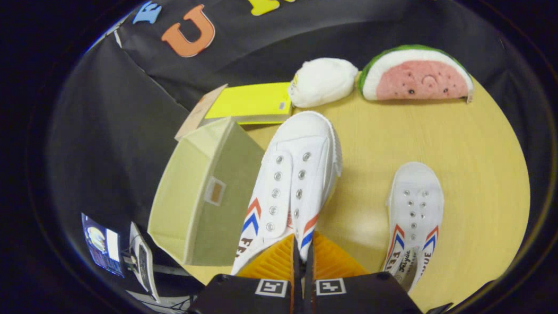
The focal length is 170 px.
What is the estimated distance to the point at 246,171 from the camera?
32.7 centimetres

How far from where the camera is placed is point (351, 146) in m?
0.350

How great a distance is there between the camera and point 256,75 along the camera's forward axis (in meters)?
0.691

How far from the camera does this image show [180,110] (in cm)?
90.7

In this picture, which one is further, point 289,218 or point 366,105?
point 366,105

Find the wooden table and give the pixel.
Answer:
[478, 169]

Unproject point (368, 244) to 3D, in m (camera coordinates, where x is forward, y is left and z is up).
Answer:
(0.205, -0.135, -0.158)

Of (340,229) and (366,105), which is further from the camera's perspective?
(366,105)

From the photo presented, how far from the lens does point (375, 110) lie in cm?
37.9

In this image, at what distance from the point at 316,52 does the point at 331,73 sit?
26.6 cm

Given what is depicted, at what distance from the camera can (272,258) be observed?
0.099 m

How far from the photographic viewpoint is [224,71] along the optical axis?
0.685 meters

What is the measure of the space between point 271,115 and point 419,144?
14.16 inches

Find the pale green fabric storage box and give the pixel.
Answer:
(203, 191)

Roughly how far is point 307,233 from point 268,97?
43.3 cm

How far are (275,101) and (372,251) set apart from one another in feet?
1.479

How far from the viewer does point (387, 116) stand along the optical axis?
1.149ft

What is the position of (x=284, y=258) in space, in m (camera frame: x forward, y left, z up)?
(0.100, -0.001, -0.081)
